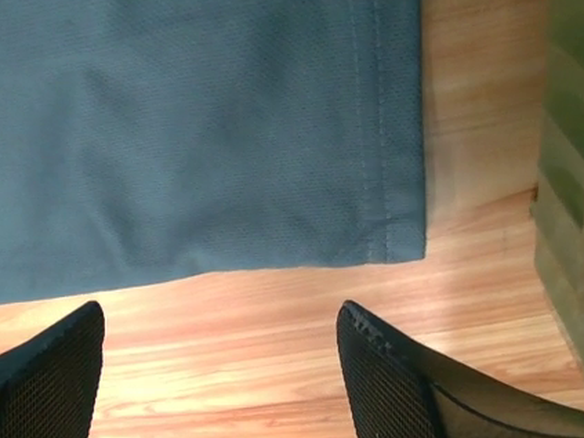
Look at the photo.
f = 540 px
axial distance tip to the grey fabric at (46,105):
6.3 centimetres.
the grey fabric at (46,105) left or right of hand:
Left.
